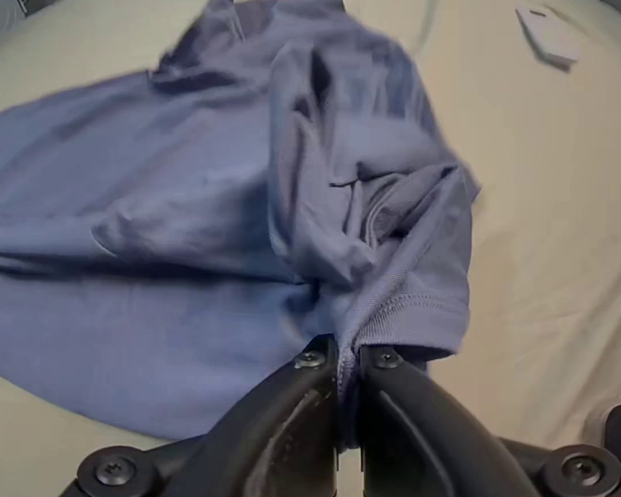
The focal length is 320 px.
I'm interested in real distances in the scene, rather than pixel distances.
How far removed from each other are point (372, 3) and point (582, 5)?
17.05 inches

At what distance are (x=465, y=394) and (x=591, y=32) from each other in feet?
1.757

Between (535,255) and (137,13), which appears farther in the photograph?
(137,13)

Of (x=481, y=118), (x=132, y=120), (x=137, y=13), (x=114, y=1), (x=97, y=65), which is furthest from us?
(x=114, y=1)

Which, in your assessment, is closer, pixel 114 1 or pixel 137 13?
pixel 137 13

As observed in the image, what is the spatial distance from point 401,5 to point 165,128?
32.6cm

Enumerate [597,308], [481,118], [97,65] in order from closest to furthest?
[597,308], [481,118], [97,65]

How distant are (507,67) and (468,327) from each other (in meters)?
0.269

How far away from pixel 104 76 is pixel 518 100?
474 mm

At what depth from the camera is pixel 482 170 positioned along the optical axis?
20.5 centimetres

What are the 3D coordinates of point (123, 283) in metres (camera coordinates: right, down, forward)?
(-0.125, 0.027, 0.196)

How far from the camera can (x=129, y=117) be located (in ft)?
0.852

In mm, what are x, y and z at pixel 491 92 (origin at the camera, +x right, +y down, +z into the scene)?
(163, -139, 238)

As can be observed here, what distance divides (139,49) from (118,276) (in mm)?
333

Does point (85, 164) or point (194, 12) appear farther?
point (194, 12)

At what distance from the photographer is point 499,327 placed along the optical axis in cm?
16.3

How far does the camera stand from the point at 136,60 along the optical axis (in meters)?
0.328

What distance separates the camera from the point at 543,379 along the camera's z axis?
0.145 meters

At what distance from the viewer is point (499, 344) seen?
15.9 cm

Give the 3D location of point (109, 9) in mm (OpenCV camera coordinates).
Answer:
(-449, -474, 473)

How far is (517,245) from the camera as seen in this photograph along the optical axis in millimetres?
180

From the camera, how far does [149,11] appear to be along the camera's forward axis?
41.5cm

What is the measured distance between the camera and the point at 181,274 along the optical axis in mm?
192
